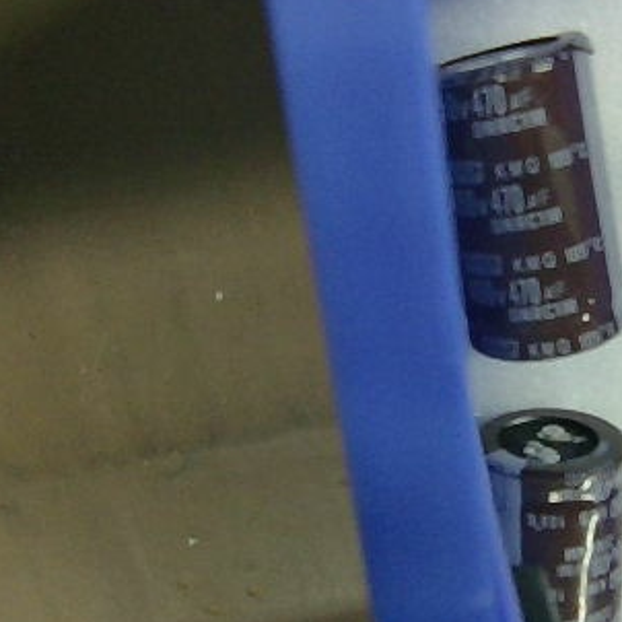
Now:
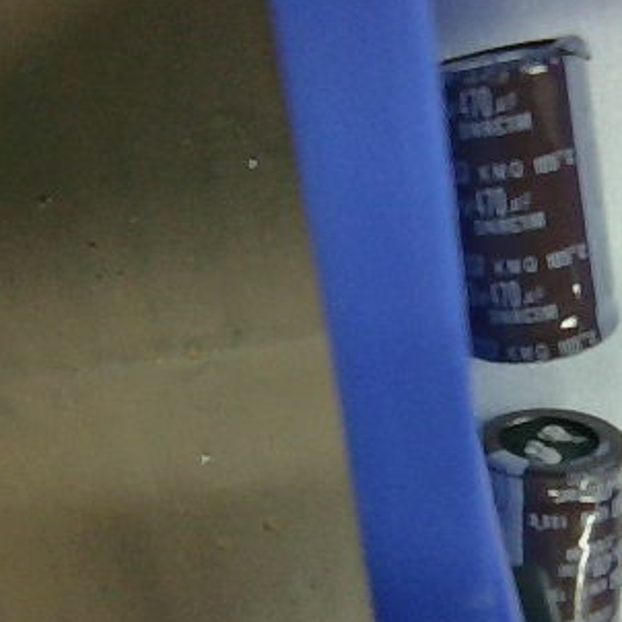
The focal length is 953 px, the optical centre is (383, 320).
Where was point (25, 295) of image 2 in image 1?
[21, 414]
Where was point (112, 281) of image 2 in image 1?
[98, 398]
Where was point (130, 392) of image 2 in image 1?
[121, 489]
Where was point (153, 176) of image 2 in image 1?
[129, 308]
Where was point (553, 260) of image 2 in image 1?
moved
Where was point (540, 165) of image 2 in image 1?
moved
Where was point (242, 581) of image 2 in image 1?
out of view
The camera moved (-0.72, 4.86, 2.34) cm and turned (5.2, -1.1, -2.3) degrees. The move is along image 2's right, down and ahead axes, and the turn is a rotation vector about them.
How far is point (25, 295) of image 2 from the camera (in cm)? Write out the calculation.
Same point in image 1: (21, 414)
Lens distortion: small
Corrected for the turn = (21, 414) rotated by (-5.2, 1.1, 2.3) degrees = (32, 487)
Shift in y = 487 - 295 = 192 px
Pixels from centre = 487 - 320 = 167 px
Depth = (focal length · move down - pixels from centre · move ahead) / shift = (953 · 4.86 - 167 · 2.34) / 192 = (4631.58 - 390.78) / 192 = 4240.8 / 192 = 22.1 cm
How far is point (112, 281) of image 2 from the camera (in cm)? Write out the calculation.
Same point in image 1: (98, 398)
Lens distortion: small
Corrected for the turn = (98, 398) rotated by (-5.2, 1.1, 2.3) degrees = (110, 474)
Shift in y = 474 - 281 = 193 px
Pixels from centre = 474 - 320 = 154 px
Depth = (focal length · move down - pixels from centre · move ahead) / shift = (953 · 4.86 - 154 · 2.34) / 193 = (4631.58 - 360.36) / 193 = 4271.22 / 193 = 22.1 cm
